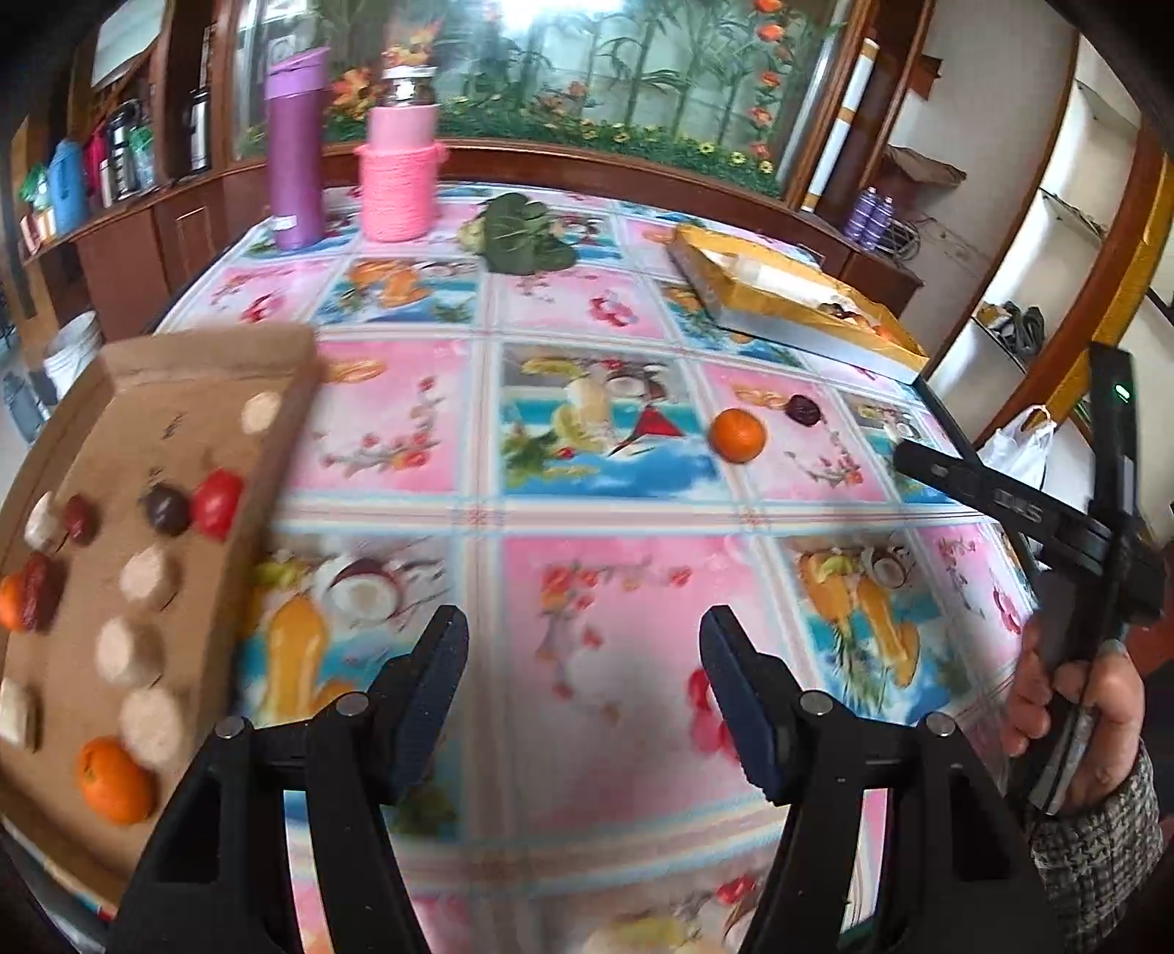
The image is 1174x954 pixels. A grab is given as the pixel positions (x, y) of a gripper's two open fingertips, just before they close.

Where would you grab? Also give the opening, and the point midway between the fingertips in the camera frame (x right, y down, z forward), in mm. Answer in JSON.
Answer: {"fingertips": [[695, 419], [771, 468]], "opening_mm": 56, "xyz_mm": [90, -30, 262]}

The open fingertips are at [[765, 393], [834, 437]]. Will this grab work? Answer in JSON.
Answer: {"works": true}

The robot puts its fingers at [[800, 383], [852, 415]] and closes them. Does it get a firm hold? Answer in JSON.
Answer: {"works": false, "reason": "misses"}

